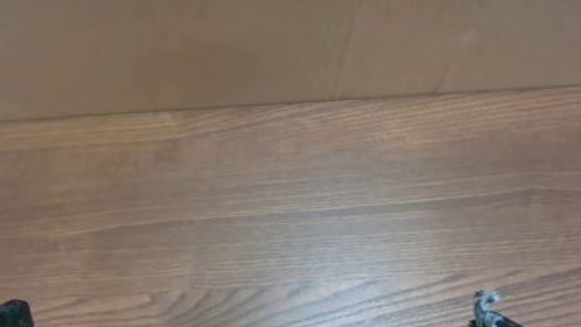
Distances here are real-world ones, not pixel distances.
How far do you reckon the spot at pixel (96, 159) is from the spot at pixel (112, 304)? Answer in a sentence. The Euclidean distance from the spot at pixel (96, 159) to the spot at pixel (112, 304) measures 19.8 centimeters.
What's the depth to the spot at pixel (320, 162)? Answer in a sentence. Measured from the camera, the spot at pixel (320, 162) is 60.3 centimeters away.
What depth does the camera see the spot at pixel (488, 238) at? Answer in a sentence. Relative to the camera, the spot at pixel (488, 238) sits at a depth of 56.6 centimeters.
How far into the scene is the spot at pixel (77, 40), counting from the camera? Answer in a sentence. The distance from the camera to the spot at pixel (77, 40) is 49.1 centimeters.
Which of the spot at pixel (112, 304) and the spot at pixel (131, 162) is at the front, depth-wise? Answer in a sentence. The spot at pixel (112, 304) and the spot at pixel (131, 162) differ in depth, and the closer of them is the spot at pixel (112, 304).
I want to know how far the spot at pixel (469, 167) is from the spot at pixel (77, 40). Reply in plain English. Straight-line distance, the spot at pixel (469, 167) to the spot at pixel (77, 40): 51.6 centimeters.
